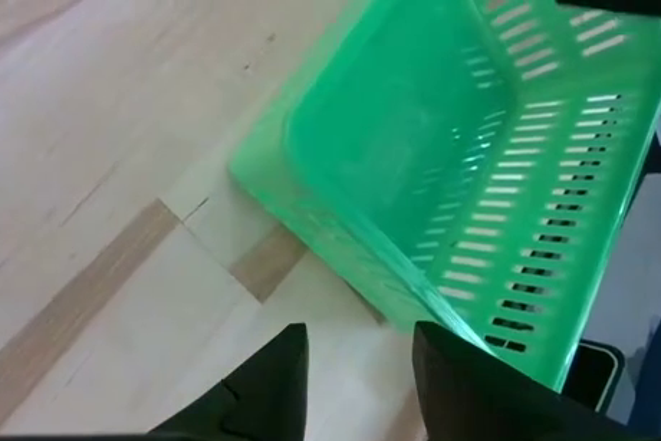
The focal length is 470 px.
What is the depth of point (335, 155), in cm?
15.4
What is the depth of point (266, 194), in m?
0.133
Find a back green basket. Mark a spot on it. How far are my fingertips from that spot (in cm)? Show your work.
Where the fingertips would meet: at (361, 344), depth ≈ 11.0 cm
Back green basket: at (443, 151), depth ≈ 18.5 cm
Ahead = object depth - fingertip depth = 18.5 - 11.0 = 7.5 cm
Right of the fingertips ≈ 4.0 cm
Down from the fingertips ≈ -6.4 cm
Total distance = sqrt(ahead^2 + right^2 + down^2) = sqrt(7.5^2 + 4.0^2 + (-6.4)^2) = 10.6 cm
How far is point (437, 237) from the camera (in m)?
0.186
